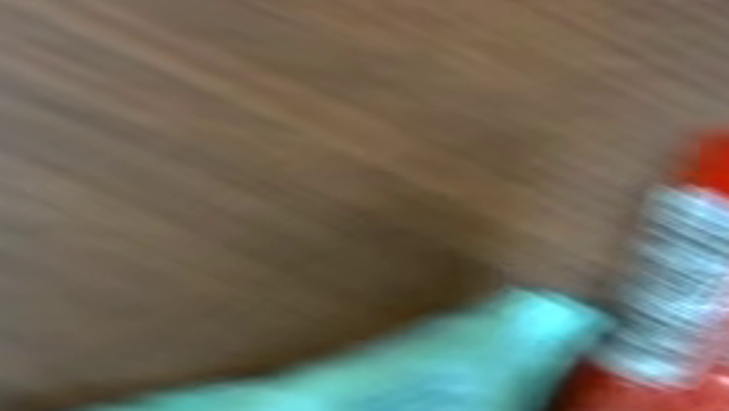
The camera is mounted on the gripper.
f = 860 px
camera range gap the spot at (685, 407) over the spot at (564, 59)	2.3 centimetres
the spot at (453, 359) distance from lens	15.7 centimetres
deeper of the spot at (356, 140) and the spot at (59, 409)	the spot at (59, 409)
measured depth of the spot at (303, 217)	14.9 centimetres
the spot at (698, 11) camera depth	13.1 centimetres
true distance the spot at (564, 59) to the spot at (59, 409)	11.9 centimetres
